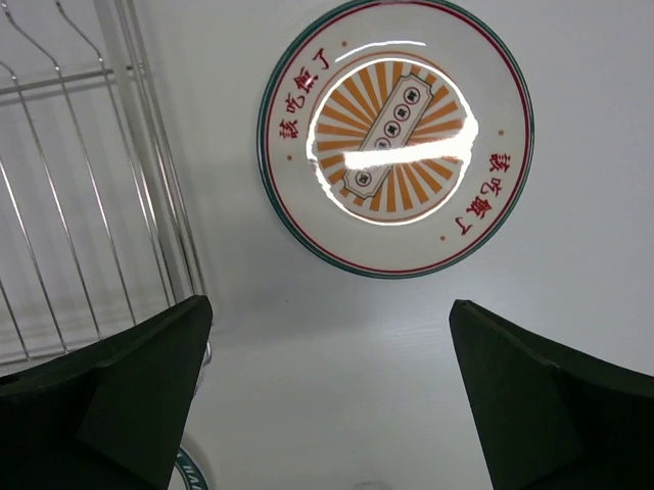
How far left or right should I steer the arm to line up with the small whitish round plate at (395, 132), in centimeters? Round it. 5 cm right.
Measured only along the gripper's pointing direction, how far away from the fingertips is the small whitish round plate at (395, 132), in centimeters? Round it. ~18 cm.
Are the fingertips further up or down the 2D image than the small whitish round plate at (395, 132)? Down.
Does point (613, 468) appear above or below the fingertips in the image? Below.
